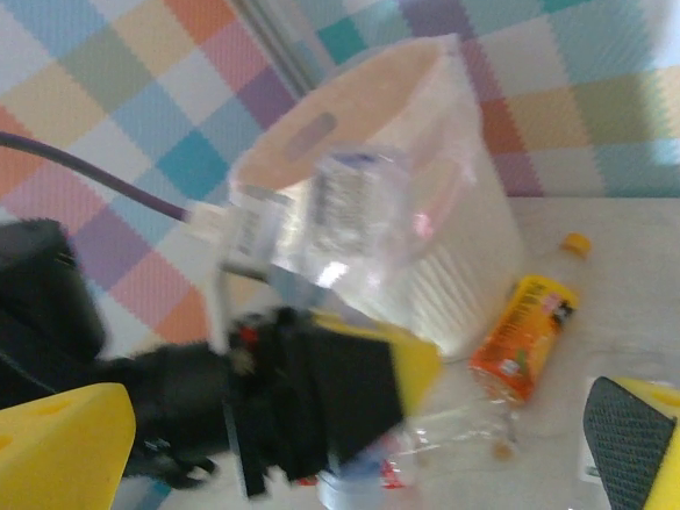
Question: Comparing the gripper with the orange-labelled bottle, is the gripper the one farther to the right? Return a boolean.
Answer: False

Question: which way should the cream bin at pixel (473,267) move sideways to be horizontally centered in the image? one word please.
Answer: Left.

